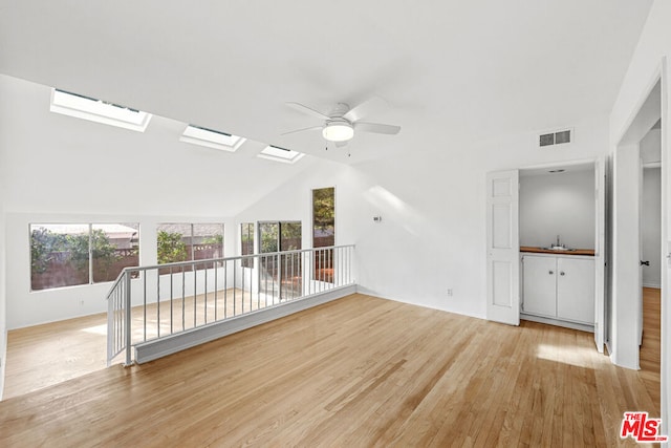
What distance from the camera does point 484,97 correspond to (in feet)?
9.94

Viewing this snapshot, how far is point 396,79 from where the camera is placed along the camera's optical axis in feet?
8.66

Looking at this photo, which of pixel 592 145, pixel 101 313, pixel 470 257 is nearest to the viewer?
pixel 592 145

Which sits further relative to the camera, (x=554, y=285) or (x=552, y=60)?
(x=554, y=285)

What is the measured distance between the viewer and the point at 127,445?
6.21 ft

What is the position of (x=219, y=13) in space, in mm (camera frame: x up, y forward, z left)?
(1337, 1834, 735)

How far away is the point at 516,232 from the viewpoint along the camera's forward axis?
407 centimetres

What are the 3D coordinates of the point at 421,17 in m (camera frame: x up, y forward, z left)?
(1.33, 1.86, -0.56)

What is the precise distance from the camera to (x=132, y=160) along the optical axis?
5.02 meters

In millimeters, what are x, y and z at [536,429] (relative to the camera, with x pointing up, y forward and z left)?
(-1459, 2053, -1426)

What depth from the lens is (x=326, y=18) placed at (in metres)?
1.88

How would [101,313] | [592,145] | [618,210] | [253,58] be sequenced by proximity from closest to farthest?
[253,58], [618,210], [592,145], [101,313]

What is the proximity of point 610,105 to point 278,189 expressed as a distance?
6.31 meters

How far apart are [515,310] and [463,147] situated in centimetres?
256

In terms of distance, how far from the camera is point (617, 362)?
9.66 feet

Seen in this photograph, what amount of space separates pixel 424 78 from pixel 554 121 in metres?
2.24

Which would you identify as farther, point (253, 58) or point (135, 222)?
point (135, 222)

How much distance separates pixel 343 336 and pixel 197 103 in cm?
328

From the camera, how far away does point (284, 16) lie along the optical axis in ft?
6.12

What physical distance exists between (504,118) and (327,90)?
7.52 ft

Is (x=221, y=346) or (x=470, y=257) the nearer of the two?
(x=221, y=346)

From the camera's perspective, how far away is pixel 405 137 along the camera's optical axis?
4.43 m

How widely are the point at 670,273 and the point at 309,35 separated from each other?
99.9 inches
